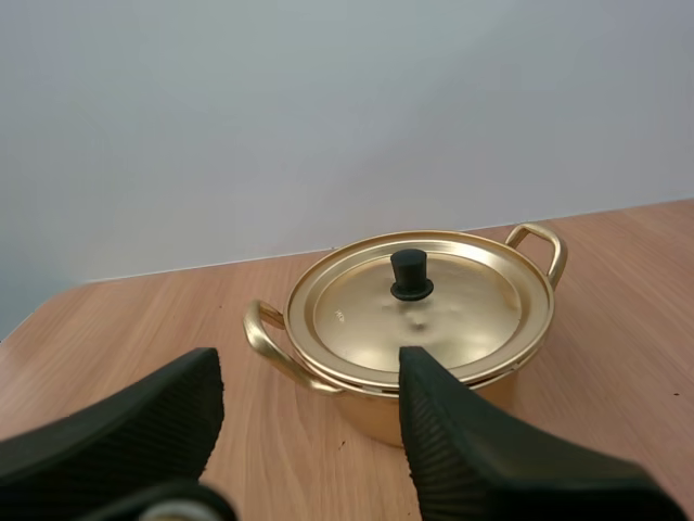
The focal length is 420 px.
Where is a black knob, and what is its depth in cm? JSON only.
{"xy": [413, 287], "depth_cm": 26.1}
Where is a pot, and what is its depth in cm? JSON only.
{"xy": [453, 293], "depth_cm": 26.2}
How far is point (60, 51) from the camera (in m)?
0.39
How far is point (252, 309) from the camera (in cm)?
24.9
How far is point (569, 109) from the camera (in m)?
0.44
